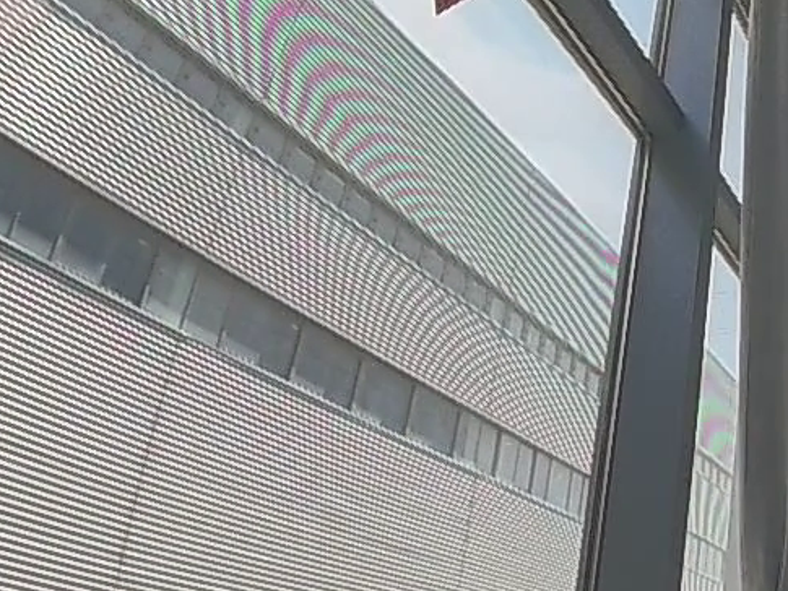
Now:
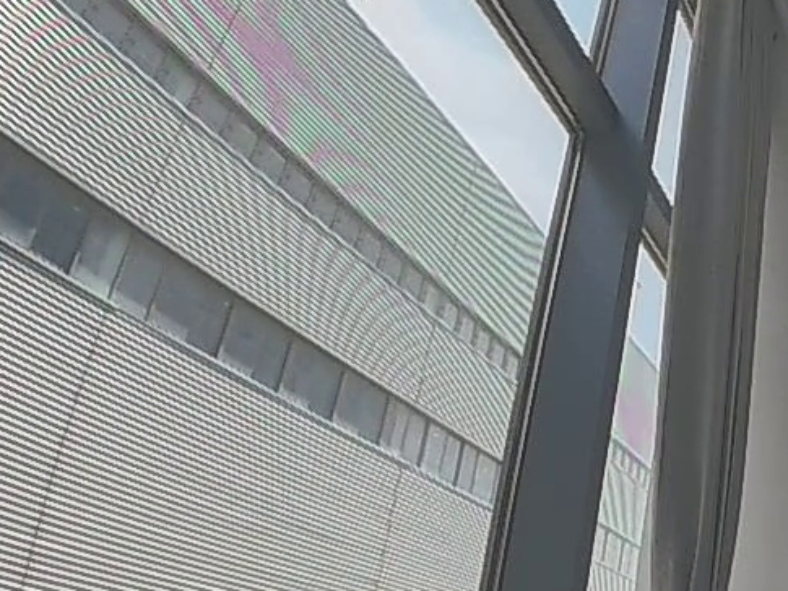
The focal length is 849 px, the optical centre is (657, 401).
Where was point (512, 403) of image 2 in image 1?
[595, 412]
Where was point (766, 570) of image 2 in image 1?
out of view
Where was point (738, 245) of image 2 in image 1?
out of view
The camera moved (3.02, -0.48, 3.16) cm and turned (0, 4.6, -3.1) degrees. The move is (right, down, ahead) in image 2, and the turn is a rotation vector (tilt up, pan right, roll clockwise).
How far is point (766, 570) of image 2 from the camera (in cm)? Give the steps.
In image 1: out of view, so can't triangulate
Estimated depth ≈ 196.2 cm
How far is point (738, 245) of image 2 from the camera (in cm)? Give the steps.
In image 1: out of view, so can't triangulate
Estimated depth ≈ 198.6 cm
